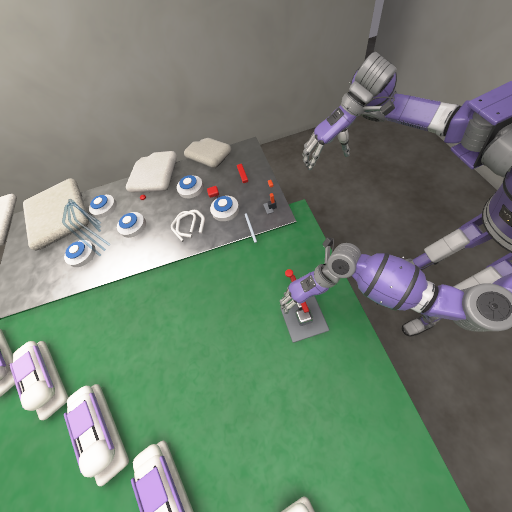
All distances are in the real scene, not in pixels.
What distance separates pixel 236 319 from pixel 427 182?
6.502 ft

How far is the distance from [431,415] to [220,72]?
2.550 meters

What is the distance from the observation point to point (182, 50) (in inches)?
70.64

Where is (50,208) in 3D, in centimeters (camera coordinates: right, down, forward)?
(-100.3, -23.2, 128.7)

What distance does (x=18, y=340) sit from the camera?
40.38 inches

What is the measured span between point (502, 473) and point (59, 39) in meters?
3.275

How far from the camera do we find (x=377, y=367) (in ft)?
2.633

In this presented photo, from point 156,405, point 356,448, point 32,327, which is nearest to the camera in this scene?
point 356,448

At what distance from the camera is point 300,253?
1.035 metres

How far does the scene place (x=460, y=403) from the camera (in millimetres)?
1356

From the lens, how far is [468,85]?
1.904 m

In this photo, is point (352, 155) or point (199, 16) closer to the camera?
point (199, 16)

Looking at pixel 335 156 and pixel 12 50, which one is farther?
pixel 335 156

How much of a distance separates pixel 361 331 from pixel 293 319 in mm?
222

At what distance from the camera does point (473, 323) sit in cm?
52.5

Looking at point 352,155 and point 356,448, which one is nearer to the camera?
point 356,448

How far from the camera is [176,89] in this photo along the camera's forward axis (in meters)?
1.978

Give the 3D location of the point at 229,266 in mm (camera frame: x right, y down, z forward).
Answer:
(-106, 42, 1052)

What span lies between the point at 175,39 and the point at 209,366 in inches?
79.59

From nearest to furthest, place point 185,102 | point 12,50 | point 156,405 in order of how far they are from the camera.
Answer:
point 156,405
point 12,50
point 185,102

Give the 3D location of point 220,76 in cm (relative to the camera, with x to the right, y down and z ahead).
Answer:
(-26.8, -135.3, 199.0)

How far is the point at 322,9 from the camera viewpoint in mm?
1826

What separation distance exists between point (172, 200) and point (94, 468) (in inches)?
39.53
